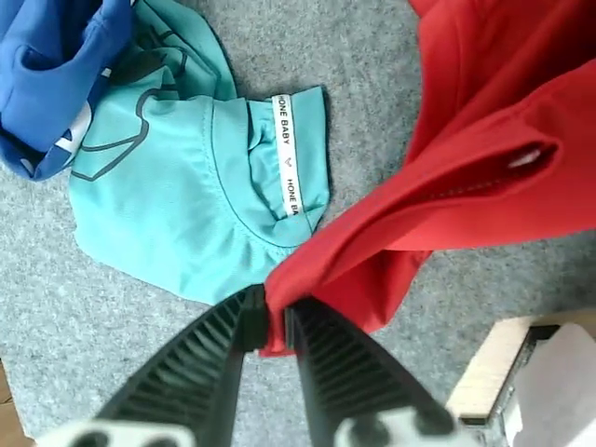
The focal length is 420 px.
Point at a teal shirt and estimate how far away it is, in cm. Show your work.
Position in the image: (187, 200)
Edges: (95, 116), (325, 207)
Span in pixels = √((325 − 95)² + (207 − 116)²) = 247 px
Actual span ≈ 13.7 cm
Depth = focal length × actual span ÷ span in pixels = 420 × 13.7 ÷ 247 = 23.3 cm
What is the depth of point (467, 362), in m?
0.228
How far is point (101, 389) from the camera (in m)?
0.346
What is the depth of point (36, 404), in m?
0.381
